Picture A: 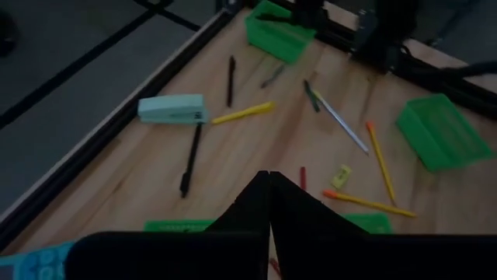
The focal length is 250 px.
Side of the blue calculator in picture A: left.
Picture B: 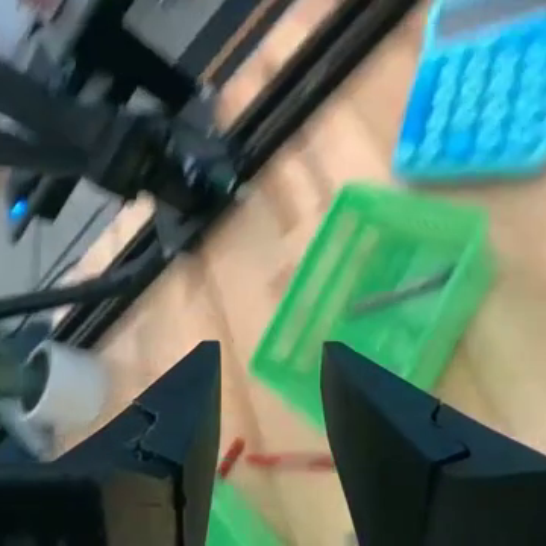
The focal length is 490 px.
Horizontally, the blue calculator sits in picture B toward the right.
